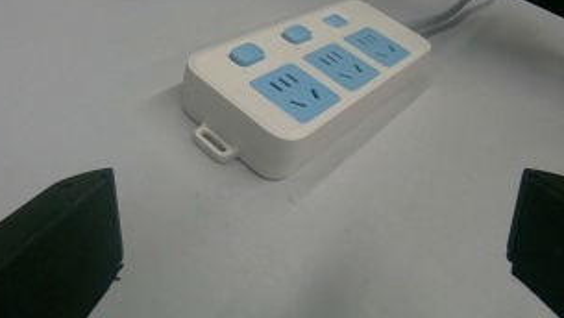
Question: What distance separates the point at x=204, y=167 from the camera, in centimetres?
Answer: approximately 18.6 centimetres

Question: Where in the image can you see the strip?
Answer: x=311, y=87

